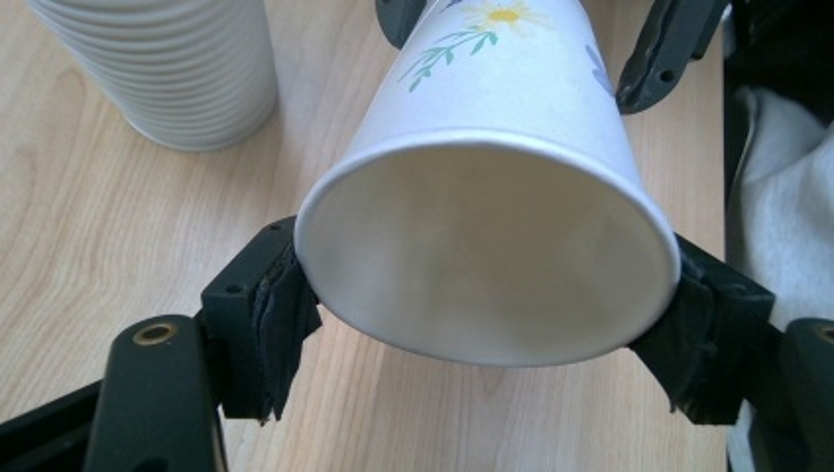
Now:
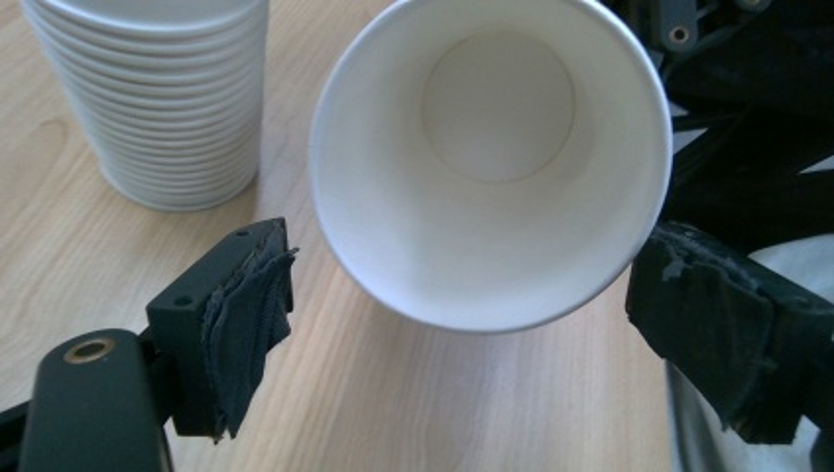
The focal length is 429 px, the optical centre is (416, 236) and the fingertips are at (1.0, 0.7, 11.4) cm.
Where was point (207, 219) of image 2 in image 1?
[236, 154]
